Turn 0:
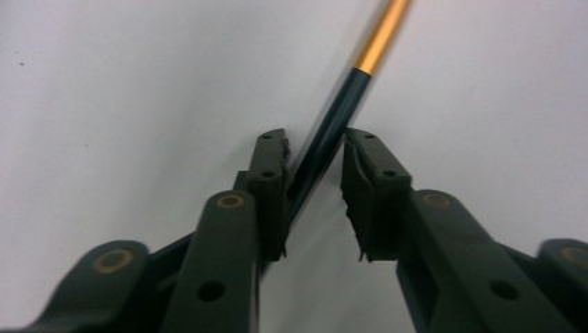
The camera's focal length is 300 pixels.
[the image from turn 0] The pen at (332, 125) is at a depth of 10.3 centimeters.
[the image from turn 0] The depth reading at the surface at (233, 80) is 10.0 centimeters.
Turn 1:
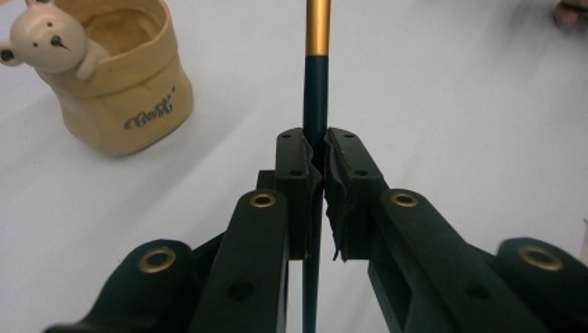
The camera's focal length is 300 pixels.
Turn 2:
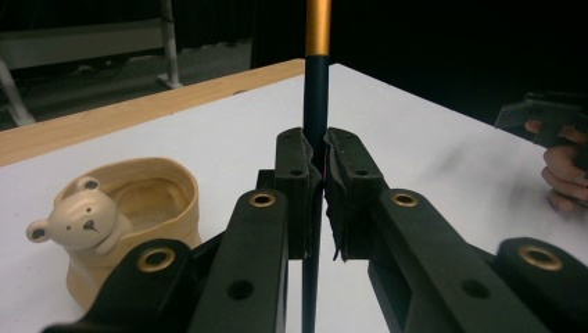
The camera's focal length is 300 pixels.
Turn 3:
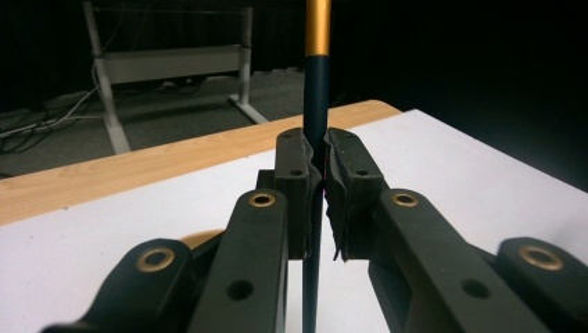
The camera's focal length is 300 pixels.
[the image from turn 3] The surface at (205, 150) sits 42.9 centimeters from the camera.
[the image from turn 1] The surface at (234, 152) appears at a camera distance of 21.9 centimeters.
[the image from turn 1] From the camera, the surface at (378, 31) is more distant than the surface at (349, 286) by 12.5 centimeters.
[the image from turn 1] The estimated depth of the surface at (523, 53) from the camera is 30.9 centimeters.
